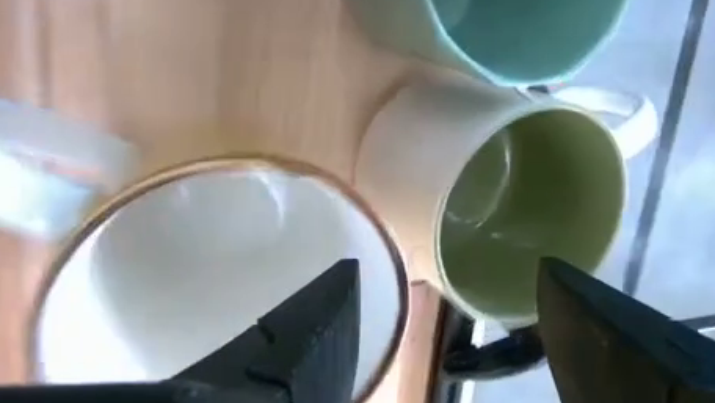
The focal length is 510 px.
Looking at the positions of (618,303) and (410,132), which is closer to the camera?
(618,303)

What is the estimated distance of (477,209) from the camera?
276 millimetres

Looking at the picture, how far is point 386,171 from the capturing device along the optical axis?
9.05 inches

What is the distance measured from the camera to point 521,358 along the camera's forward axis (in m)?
0.334

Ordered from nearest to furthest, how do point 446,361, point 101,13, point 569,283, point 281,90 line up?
point 569,283
point 101,13
point 281,90
point 446,361

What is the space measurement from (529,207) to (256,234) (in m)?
0.139

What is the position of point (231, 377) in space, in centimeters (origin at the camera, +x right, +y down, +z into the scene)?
(-1.4, 2.0, 6.1)

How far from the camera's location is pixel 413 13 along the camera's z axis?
156 millimetres

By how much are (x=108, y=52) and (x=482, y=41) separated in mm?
152

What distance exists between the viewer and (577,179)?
0.774 ft

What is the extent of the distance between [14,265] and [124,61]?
119mm

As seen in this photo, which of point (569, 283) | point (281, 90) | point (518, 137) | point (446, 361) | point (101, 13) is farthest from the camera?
point (446, 361)

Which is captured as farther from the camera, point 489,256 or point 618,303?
point 489,256

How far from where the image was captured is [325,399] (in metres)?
0.074

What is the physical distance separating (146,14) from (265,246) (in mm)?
109

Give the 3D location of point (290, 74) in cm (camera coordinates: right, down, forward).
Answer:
(-3.0, -5.8, 23.4)

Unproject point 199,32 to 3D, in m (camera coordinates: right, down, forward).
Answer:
(-0.065, -0.071, 0.217)

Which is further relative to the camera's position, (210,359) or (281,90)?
(281,90)

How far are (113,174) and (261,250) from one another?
6.9cm

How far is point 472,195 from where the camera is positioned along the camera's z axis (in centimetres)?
27.5

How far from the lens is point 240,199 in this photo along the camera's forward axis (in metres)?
0.237

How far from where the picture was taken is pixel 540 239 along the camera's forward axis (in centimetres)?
25.2

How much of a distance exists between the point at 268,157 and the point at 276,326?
170 millimetres
